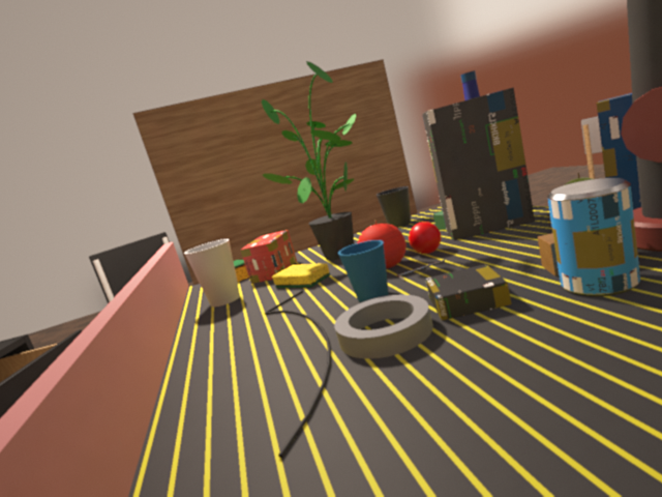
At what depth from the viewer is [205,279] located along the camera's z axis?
0.744 m

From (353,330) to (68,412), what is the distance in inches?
10.17

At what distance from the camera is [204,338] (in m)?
0.616

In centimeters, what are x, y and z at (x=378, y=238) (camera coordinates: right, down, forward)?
(7.7, -1.6, 67.0)

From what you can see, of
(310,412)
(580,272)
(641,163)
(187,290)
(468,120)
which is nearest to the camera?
(310,412)

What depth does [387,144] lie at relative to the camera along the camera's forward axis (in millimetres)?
1366

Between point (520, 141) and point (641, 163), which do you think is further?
point (520, 141)

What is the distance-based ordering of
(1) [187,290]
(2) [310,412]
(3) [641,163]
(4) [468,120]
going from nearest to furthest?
(2) [310,412]
(3) [641,163]
(4) [468,120]
(1) [187,290]

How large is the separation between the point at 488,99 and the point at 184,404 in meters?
0.656

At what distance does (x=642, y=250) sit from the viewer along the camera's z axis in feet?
1.636

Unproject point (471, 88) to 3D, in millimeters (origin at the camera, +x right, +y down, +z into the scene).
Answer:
(294, -335, 853)

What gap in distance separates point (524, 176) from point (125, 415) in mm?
698

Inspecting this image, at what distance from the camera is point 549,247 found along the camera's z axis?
48.8 cm

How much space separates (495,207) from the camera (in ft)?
2.441

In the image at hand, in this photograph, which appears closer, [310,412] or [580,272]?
[310,412]

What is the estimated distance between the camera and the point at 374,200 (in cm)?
138.2

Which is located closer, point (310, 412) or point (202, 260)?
point (310, 412)

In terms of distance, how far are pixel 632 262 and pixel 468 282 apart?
0.527ft

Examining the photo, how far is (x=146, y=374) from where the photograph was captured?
459mm

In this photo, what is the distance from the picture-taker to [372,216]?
4.555 ft

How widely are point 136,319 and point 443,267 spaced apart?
0.433m

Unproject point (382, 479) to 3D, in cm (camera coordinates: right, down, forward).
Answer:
(3.3, 15.0, 26.5)

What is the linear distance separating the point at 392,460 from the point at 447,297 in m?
0.214
